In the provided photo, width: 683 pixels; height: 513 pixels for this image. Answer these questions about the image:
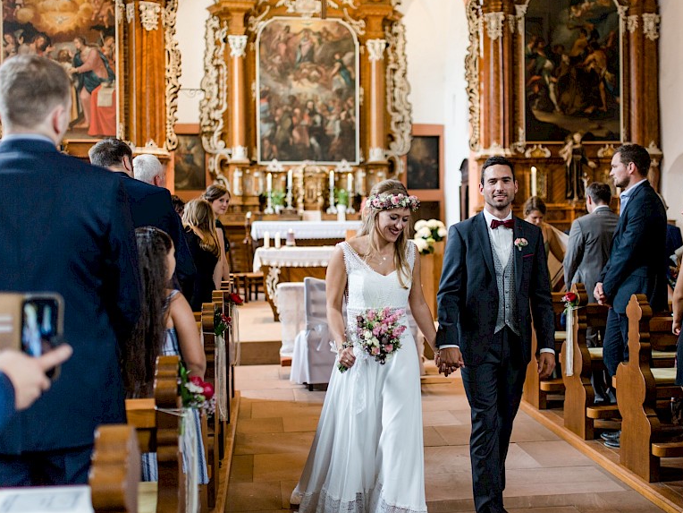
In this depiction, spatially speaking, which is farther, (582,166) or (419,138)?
(419,138)

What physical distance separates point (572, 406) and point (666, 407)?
88cm

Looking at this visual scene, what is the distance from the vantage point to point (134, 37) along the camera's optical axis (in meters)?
12.6

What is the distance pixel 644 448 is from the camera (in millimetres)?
5103

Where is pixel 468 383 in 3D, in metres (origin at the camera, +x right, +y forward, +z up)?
(0.66, 4.32, -0.66)

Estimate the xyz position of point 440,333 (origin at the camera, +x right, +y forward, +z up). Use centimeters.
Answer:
(50, 424, -39)

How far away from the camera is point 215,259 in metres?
6.53

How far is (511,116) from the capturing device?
12691 millimetres

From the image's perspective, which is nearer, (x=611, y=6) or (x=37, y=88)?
(x=37, y=88)

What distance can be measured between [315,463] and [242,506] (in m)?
0.67

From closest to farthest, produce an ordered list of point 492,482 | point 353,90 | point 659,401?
point 492,482
point 659,401
point 353,90

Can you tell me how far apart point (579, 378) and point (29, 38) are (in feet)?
32.3

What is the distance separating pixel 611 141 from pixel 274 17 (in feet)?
27.5

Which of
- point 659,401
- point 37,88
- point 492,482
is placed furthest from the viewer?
point 659,401

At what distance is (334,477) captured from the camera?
175 inches

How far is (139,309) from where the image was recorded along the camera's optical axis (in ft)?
8.39

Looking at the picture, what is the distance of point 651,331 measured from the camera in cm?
554

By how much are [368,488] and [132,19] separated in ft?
33.1

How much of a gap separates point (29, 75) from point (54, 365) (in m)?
1.10

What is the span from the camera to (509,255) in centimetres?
438

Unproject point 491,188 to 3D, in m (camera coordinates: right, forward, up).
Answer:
(0.78, 4.30, 0.35)

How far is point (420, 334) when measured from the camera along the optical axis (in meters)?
8.68

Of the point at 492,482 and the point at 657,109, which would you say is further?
the point at 657,109
